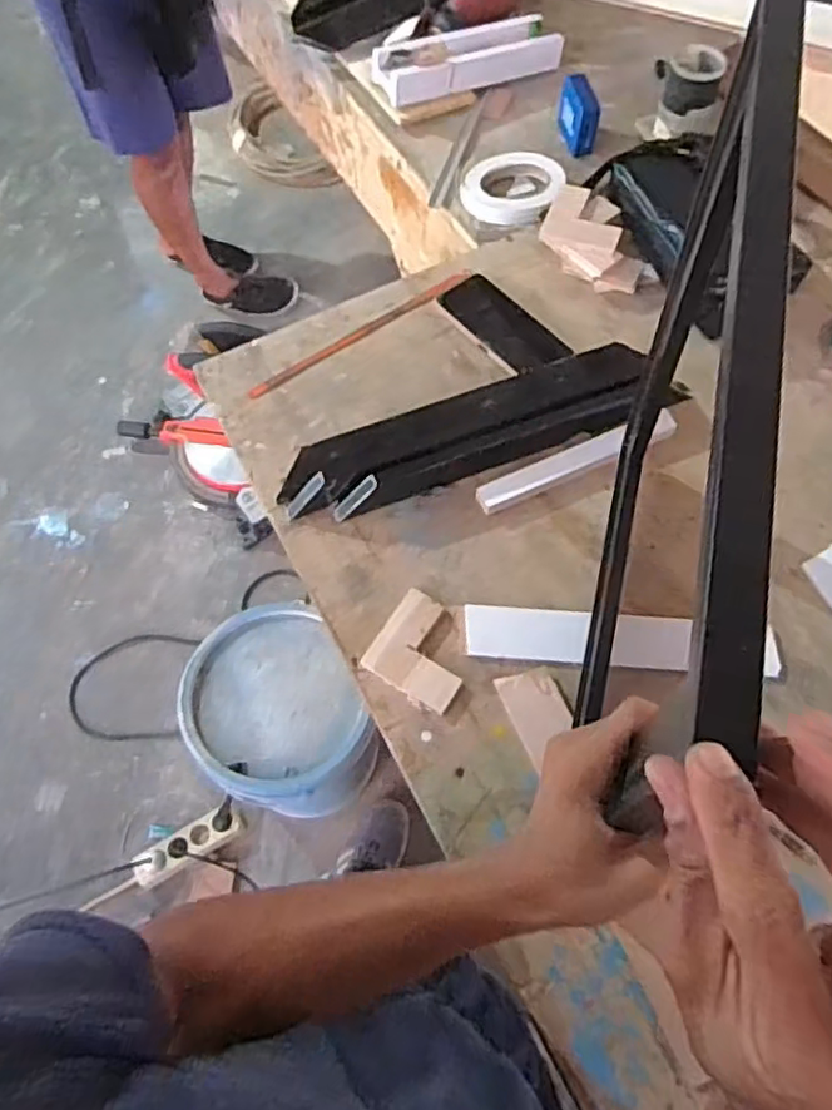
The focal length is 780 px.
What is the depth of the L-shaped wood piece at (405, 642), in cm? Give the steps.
Edge pixels: (381, 629), (462, 687)
Real span ~ 9.4 cm
Span in the image = sqrt((462 - 381)**2 + (687 - 629)**2) = 100 px
Depth = focal length * real span / span in the image = 780 * 9.4 / 100 = 73.3 cm
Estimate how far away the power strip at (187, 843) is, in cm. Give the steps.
Edge pixels: (133, 879), (241, 816)
Real span ~ 22.8 cm
Span in the image = sqrt((241 - 133)**2 + (879 - 816)**2) = 125 px
Depth = focal length * real span / span in the image = 780 * 22.8 / 125 = 142.3 cm
